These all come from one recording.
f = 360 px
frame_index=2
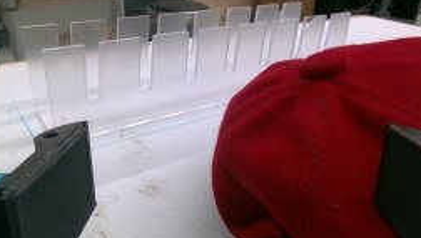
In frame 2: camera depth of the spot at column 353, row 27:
620 mm
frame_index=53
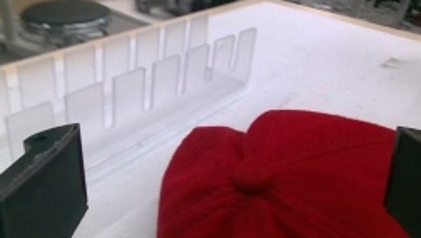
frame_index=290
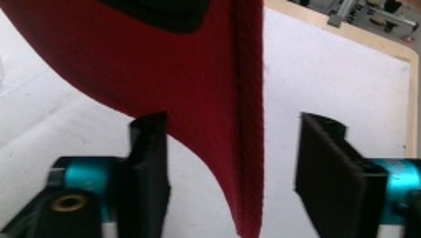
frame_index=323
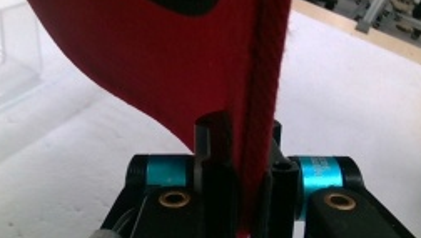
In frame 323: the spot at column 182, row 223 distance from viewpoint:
65 mm
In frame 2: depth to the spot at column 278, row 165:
117 mm
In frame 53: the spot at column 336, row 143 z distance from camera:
158 mm
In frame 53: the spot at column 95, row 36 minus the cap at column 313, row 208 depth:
1151 mm
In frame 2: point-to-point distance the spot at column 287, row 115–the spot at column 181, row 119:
168 mm
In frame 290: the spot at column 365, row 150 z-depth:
318 mm
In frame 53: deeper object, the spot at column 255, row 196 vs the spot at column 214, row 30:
The spot at column 214, row 30
